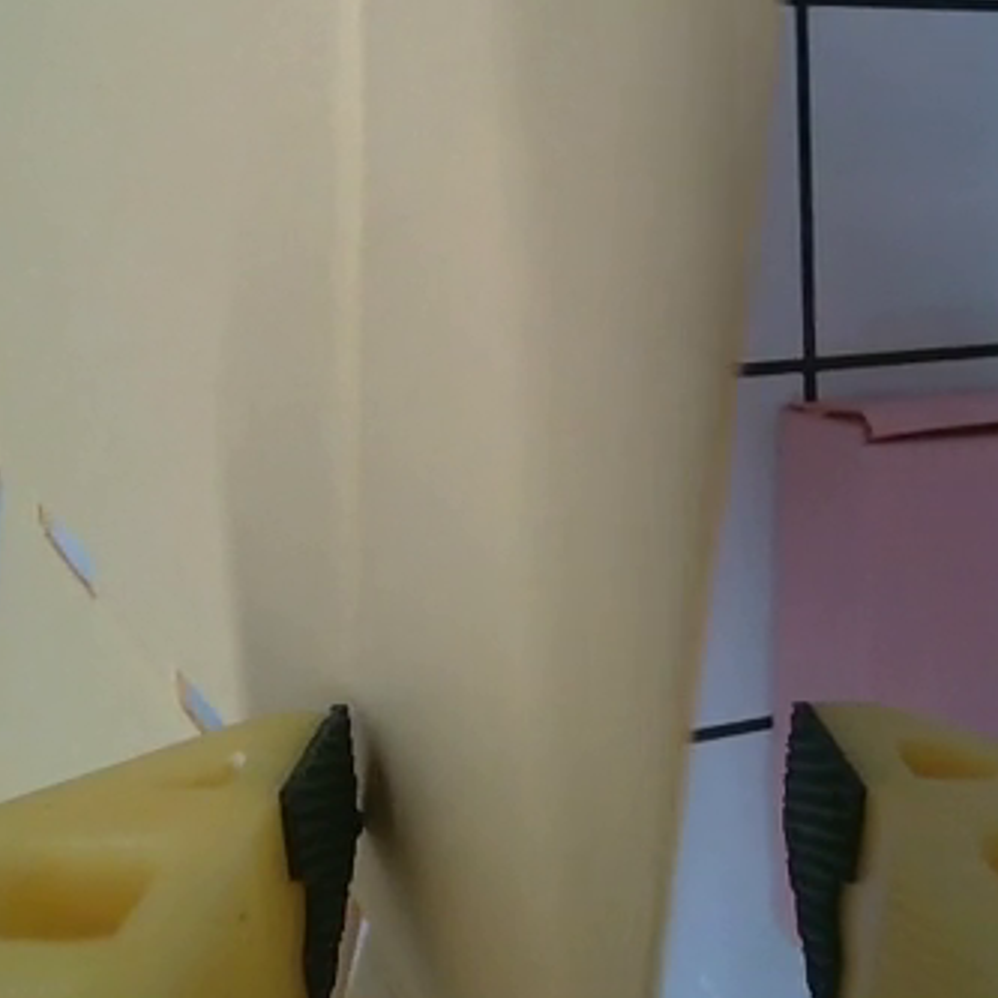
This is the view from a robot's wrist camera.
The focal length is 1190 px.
<question>Is the pink card at (981,564) left or right of the gripper, and by how much? In centimeters, please. Round it. Use signs: + is right.</question>
<answer>11</answer>
<question>Give the along-axis distance from the fingertip plane to the pink card at (981,564). In centimeters, please. Round it.</question>
<answer>17</answer>
